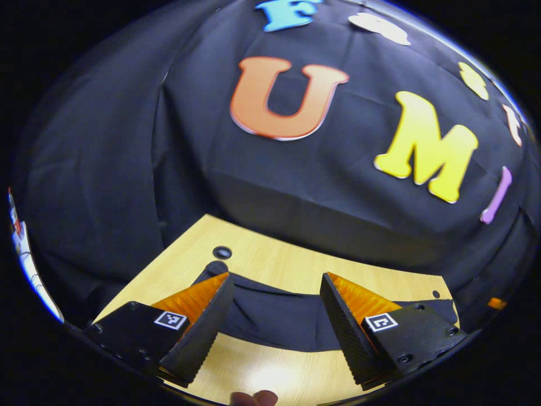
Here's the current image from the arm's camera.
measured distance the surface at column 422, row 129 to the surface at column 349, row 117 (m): 0.229
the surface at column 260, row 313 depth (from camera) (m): 0.304
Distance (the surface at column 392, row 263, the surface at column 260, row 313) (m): 0.516
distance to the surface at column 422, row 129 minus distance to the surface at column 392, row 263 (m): -0.191
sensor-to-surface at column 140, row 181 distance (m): 0.549
